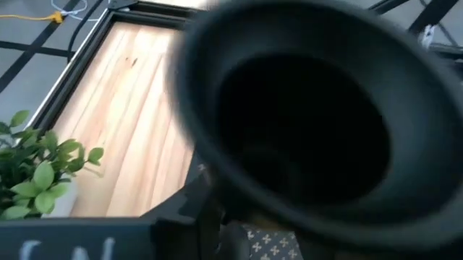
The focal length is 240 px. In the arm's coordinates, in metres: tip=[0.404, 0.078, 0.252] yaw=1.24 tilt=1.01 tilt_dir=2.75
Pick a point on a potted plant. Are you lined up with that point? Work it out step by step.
Potted plant: at (31, 198)
Going straight down, the gripper lands at: (232, 235)
Offset right in the picture ≈ -0.192 m
Offset up in the picture ≈ 0.033 m
Picture right, in the arm's axes = (cos(yaw), sin(yaw)) = (cos(1.24), sin(1.24)) = (0.325, 0.946)
Picture up, in the arm's axes = (-sin(yaw), cos(yaw)) = (-0.946, 0.325)
Move = offset right × picture right + offset up × picture up = -0.192 × (0.325, 0.946) + 0.033 × (-0.946, 0.325) = (-0.094, -0.171) m
Goal = tip + move = (0.404, 0.078) + (-0.094, -0.171) = (0.310, -0.093) m
Distance to move = √((-0.094)² + (-0.171)²) = 0.195 m
Lined up (within 0.02 m)? 0.195 ≥ 0.02, so no
